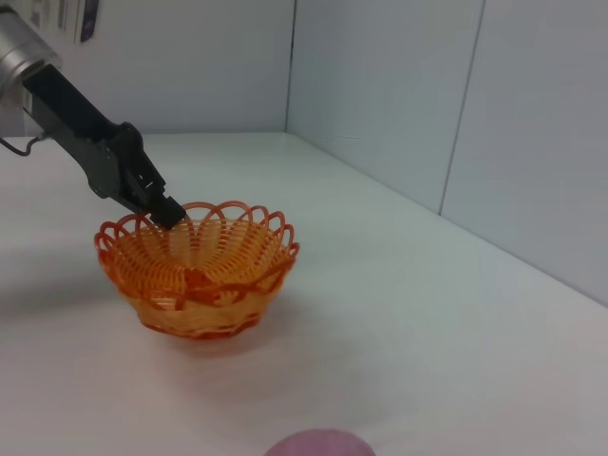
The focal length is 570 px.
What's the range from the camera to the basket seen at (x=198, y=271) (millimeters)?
427 millimeters.
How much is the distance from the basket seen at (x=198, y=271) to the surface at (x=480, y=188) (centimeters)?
32.4 centimeters.
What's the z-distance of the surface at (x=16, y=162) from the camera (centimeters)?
68.9 centimeters.
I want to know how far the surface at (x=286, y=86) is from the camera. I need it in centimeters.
95.1 centimeters.
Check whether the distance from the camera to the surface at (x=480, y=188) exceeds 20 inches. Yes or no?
Yes.
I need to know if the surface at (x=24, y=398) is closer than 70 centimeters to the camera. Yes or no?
Yes.
